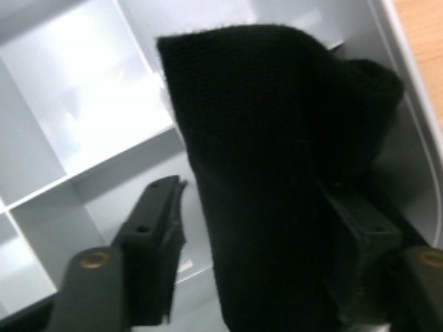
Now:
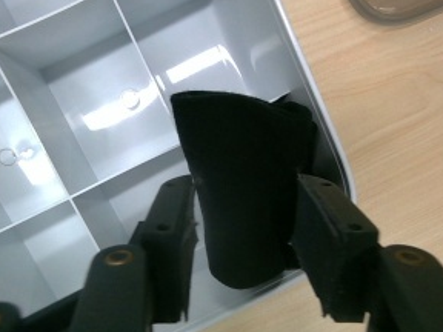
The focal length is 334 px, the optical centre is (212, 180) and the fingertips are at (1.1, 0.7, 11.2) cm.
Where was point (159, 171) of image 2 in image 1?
[151, 166]
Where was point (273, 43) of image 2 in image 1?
out of view
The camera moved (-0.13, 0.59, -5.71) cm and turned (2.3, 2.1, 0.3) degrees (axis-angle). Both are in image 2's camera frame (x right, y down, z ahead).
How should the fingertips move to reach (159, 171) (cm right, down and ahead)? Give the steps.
Match in image 1: (151, 166)
Lens distortion: small
Without the rotation = (151, 166) rotated by (-2.3, -2.1, -0.3) degrees = (138, 180)
Shift in x = 138 - 159 = -21 px
Pixels from centre = 138 - 212 = -74 px
Depth = (focal length * move right - pixels from centre * move ahead) / shift = (334 * (-0.13) - (-74) * (-5.71)) / (-21) = (-43.42 - 422.54) / (-21) = -465.96 / (-21) = 22.2 cm
Right of the camera = (x - centre x) * depth / focal length = (159 - 212) * 22.2 / 334 = -3.5 cm
Down from the camera = (y - centre y) * depth / focal length = (171 - 180) * 22.2 / 334 = -0.6 cm
Offset = (right, down, depth) - fingertips = (-3.5, -0.6, 22.2) - (1.1, 0.7, 11.2) = (-4.6, -1.3, 11.0) cm
Is that point where the fingertips would close? no
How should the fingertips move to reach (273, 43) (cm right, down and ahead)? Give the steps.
Match in image 1: out of view, so can't triangulate
Depth: about 15.8 cm
Right of the camera = (x - centre x) * depth / focal length = (273 - 212) * 15.8 / 334 = 2.9 cm
Down from the camera = (y - centre y) * depth / focal length = (43 - 180) * 15.8 / 334 = -6.5 cm
Offset = (right, down, depth) - fingertips = (2.9, -6.5, 15.8) - (1.1, 0.7, 11.2) = (1.8, -7.2, 4.6) cm
Is that point where the fingertips would close? no
